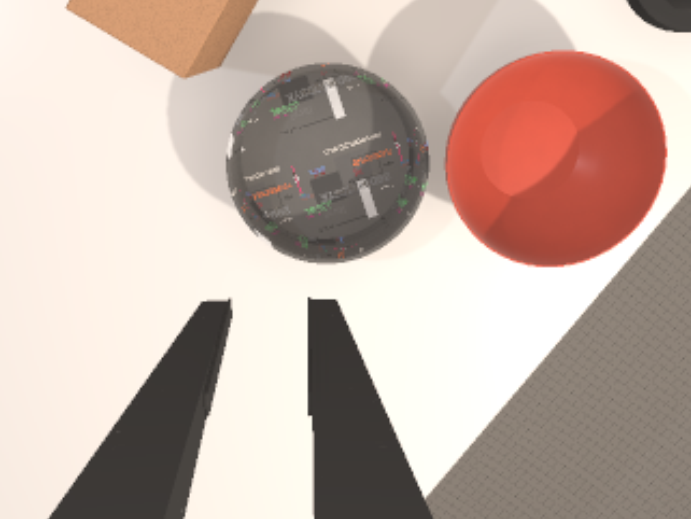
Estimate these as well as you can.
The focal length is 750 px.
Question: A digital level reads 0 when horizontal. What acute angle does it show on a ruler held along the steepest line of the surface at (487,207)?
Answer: 45°

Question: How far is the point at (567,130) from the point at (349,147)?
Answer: 15 centimeters

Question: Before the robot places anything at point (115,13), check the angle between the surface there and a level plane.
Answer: 0°

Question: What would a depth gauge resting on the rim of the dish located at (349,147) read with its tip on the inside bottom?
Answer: 4 centimeters

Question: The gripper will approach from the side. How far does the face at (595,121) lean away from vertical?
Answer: 49°

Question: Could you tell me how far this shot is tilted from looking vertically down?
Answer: 17°

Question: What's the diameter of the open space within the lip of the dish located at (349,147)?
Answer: 13 centimeters

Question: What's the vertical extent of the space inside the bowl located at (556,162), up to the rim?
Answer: 5 centimeters

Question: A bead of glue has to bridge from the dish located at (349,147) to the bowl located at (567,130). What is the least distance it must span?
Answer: 1 centimeter

